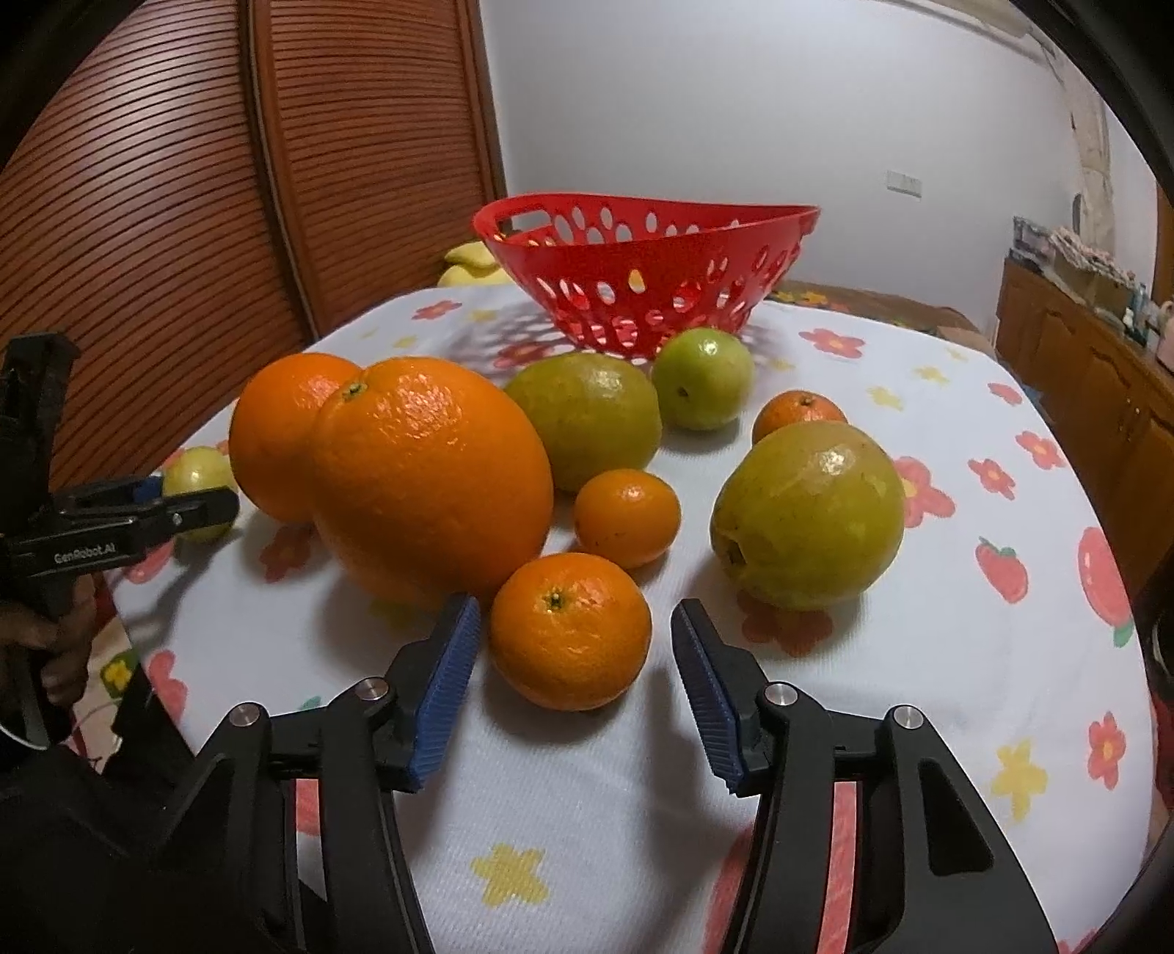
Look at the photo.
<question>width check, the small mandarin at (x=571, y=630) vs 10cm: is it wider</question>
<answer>no</answer>
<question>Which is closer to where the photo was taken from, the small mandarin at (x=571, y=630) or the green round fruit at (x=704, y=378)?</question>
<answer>the small mandarin</answer>
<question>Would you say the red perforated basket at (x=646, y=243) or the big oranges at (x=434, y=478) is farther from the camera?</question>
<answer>the red perforated basket</answer>
